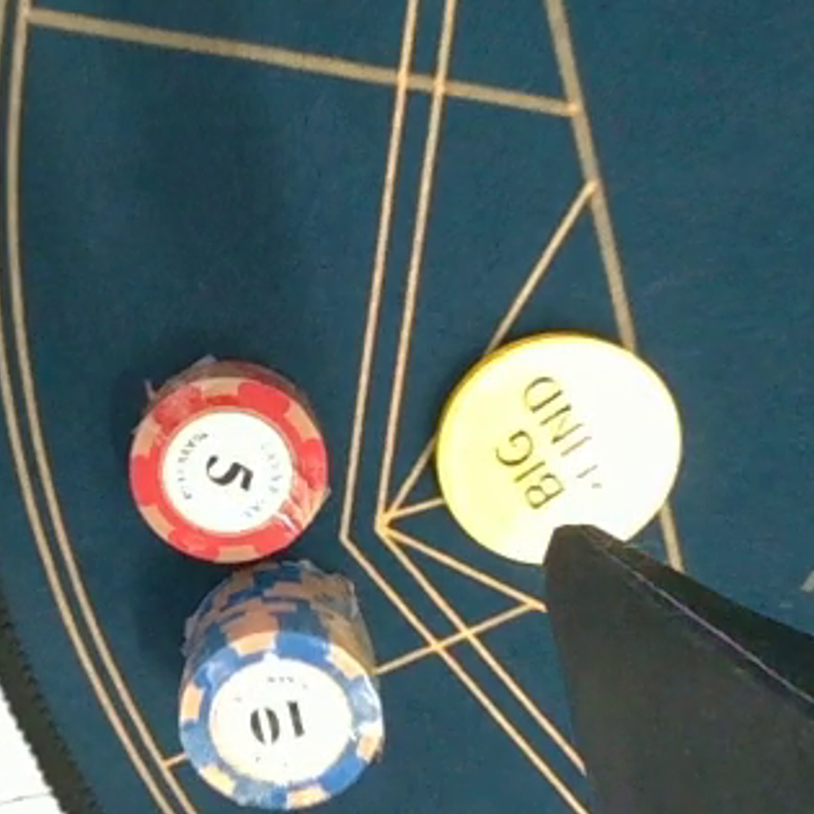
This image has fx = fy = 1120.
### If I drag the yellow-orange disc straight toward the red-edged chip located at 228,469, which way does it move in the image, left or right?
left

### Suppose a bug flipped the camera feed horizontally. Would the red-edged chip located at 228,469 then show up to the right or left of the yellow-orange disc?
right

